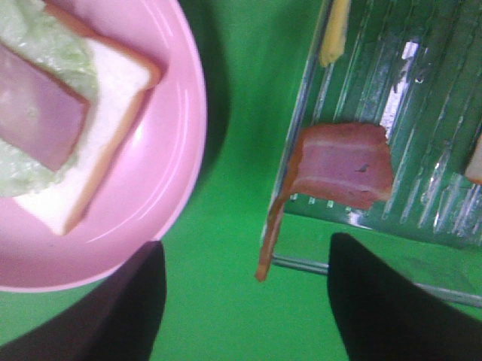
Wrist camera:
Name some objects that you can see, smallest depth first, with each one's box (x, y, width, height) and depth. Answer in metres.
- yellow food piece: [319, 0, 32, 67]; 0.124 m
- slice of ham: [0, 44, 89, 127]; 0.181 m
- white bread slice: [14, 5, 146, 230]; 0.184 m
- white bread slice: [465, 135, 17, 49]; 0.204 m
- slice of ham: [255, 123, 138, 158]; 0.210 m
- pink plate: [0, 0, 206, 292]; 0.221 m

